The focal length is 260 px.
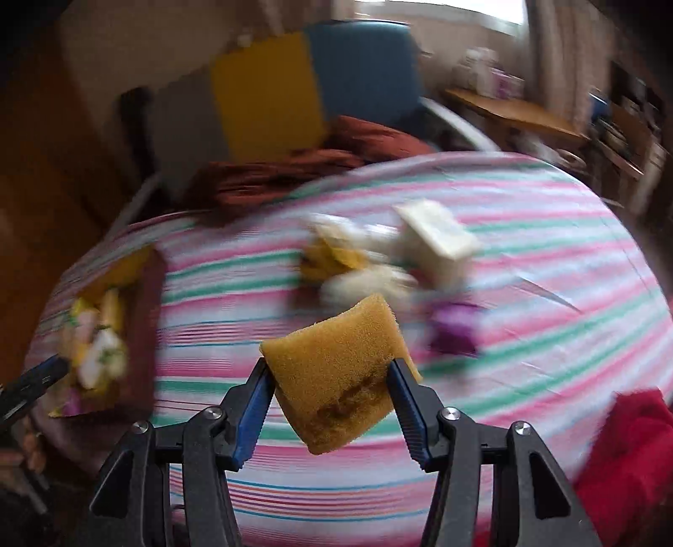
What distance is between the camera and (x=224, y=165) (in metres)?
0.454

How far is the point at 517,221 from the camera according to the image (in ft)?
1.087

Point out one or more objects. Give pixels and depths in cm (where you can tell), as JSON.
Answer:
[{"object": "striped cloth", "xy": [547, 295], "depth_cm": 25.1}, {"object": "red cloth", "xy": [631, 455]}, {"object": "pale carton", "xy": [438, 236], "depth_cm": 27.3}, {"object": "yellow-brown sponge", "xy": [341, 375], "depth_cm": 10.9}, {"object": "purple packet", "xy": [457, 328], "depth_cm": 23.0}, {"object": "cream ball", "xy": [362, 286], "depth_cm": 26.5}]

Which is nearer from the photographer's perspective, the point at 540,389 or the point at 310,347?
the point at 310,347

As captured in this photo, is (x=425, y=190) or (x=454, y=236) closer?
(x=454, y=236)

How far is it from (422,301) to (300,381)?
8.47 inches

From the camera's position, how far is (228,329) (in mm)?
304

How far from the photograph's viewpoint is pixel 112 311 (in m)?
0.359

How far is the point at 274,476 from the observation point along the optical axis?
0.198 metres

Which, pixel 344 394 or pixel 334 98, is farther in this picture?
pixel 334 98

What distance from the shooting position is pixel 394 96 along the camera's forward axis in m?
0.733

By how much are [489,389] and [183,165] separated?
3.972ft

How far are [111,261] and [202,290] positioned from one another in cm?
42.1

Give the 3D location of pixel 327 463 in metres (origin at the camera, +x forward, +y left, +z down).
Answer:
(0.200, 0.003, 0.154)

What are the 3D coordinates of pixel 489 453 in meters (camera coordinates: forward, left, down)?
(0.058, -0.049, 0.050)

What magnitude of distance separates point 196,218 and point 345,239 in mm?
357

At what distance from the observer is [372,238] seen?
314 mm

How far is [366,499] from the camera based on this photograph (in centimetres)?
17.5
